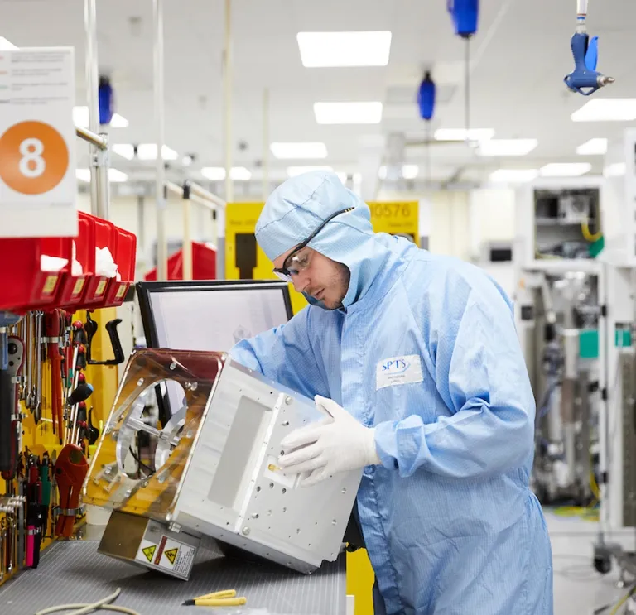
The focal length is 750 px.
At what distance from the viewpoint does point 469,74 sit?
6383mm

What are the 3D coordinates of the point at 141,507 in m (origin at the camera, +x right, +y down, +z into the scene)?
(-0.36, 0.41, 1.54)

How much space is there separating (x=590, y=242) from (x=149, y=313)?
4.12 metres

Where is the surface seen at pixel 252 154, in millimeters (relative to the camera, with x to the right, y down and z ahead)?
(-890, -2097, 10266)

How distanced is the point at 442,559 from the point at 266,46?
4.78 meters

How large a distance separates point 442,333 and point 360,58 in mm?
4704

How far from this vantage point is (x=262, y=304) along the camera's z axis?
7.48ft

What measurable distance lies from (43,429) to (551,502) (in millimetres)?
4746

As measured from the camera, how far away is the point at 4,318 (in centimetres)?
131

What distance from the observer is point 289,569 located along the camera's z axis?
1.67 meters

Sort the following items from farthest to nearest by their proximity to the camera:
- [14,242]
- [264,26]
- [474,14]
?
1. [264,26]
2. [474,14]
3. [14,242]

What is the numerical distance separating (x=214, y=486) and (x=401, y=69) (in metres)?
5.38

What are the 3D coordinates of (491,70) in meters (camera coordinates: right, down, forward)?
(1.47, -2.00, 6.35)

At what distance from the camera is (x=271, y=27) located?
205 inches

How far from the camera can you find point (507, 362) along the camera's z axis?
61.8 inches

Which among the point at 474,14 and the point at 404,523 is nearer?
the point at 404,523

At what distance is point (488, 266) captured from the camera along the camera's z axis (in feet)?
27.3

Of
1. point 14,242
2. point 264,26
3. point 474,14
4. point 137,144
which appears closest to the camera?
point 14,242

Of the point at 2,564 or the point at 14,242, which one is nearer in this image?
the point at 14,242

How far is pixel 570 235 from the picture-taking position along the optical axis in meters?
5.28

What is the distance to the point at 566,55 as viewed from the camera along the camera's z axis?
19.5 feet

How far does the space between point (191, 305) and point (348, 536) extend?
0.72 meters

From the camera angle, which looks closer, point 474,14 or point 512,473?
point 512,473
